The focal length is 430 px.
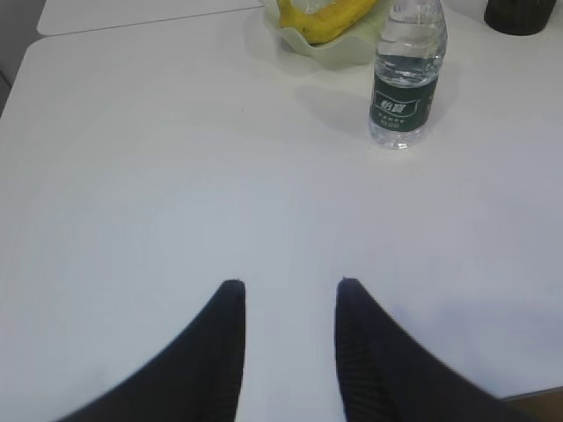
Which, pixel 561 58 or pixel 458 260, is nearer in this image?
pixel 458 260

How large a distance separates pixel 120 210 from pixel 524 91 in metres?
0.459

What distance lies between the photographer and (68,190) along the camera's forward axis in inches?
17.74

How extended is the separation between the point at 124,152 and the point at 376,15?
38.4 centimetres

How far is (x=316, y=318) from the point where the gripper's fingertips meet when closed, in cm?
23.7

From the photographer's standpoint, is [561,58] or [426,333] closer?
[426,333]

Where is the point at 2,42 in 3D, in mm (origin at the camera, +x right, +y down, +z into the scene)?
(-824, -454, 1282)

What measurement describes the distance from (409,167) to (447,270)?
0.382 ft

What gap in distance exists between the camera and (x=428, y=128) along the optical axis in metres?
0.469

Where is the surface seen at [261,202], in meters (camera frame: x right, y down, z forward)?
(-0.020, 0.006, 0.423)

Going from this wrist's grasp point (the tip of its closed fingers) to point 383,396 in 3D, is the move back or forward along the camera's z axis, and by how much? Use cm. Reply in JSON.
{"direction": "back", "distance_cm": 5.0}

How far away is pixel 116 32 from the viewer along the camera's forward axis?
0.635 m

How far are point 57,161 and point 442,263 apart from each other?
408 millimetres

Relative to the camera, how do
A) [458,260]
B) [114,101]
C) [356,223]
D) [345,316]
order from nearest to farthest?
[345,316], [458,260], [356,223], [114,101]

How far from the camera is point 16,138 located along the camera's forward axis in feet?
1.660

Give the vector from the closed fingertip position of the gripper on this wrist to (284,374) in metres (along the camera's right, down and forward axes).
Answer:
(-0.001, 0.097, 0.204)

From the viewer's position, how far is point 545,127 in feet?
1.500

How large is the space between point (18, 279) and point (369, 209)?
1.066ft

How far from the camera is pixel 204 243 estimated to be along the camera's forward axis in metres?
0.398

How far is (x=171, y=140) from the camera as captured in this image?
486mm

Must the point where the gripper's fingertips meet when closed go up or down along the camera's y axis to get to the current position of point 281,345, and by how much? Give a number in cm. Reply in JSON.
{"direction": "down", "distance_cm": 8.0}

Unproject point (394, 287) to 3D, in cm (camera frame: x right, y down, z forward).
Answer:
(9.3, 7.5, 35.9)

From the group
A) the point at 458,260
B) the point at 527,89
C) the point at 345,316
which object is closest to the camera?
the point at 345,316

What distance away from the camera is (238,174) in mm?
448

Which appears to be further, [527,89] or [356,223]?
[527,89]

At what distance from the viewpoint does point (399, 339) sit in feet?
0.282

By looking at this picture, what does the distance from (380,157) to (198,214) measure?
0.637 feet
